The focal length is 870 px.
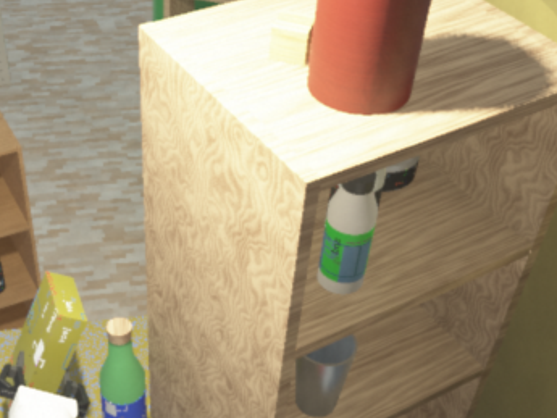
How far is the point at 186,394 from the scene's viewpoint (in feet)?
3.437

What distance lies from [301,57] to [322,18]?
81 mm

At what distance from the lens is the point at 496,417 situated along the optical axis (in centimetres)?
118.0

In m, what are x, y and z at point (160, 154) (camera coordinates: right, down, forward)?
(-0.120, -0.056, 0.881)

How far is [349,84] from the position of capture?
2.365ft

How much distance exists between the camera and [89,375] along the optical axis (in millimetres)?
1261

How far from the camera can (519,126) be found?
0.903 metres

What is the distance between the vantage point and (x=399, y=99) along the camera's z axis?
2.432ft

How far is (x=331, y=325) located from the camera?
821mm

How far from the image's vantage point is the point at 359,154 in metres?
0.695

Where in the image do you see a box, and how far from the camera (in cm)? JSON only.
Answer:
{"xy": [50, 334], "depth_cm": 101.6}

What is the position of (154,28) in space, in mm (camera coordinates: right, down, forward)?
(-118, -170, 827)
